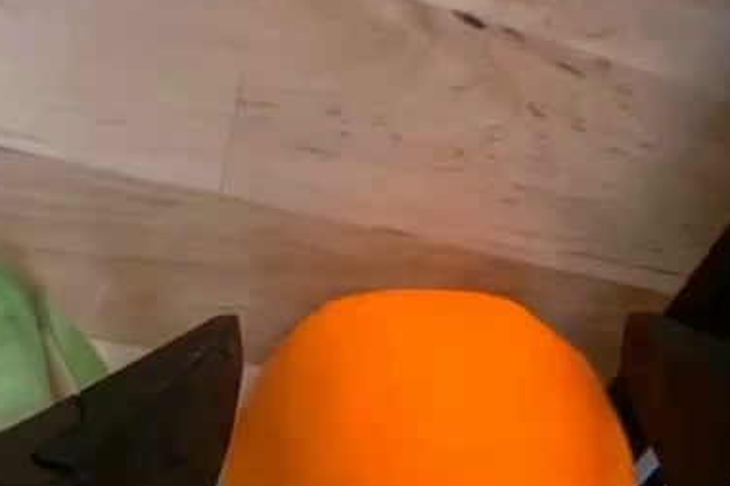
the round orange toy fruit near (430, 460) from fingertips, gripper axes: Left by 0.3 cm, down by 1.2 cm, back by 1.8 cm
